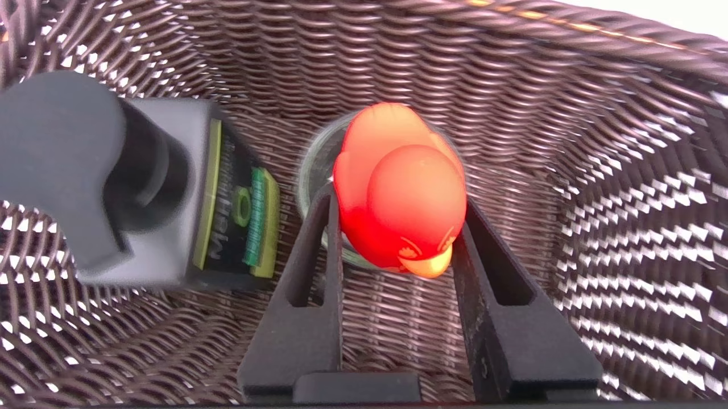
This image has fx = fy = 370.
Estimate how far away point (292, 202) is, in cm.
22.2
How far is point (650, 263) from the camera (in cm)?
15.8
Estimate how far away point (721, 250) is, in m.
0.130
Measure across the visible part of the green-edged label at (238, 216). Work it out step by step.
True size ≈ 5.1 cm
Opposite edges: (232, 272), (247, 150)
Size in pixels = √((247 − 232)² + (272 − 150)²) = 123 px
